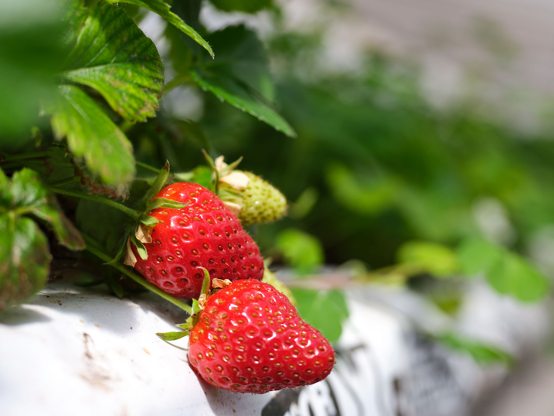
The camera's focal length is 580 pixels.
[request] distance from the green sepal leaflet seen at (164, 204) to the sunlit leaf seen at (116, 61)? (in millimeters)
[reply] 40 millimeters
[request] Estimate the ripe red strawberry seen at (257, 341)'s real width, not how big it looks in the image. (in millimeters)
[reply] 29 millimeters
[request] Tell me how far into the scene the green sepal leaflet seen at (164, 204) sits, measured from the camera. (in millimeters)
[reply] 162 millimeters
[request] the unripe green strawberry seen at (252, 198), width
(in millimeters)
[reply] 16 millimeters
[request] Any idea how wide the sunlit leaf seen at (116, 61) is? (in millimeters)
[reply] 35 millimeters
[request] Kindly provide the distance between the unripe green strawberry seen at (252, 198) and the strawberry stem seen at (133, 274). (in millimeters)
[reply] 48 millimeters
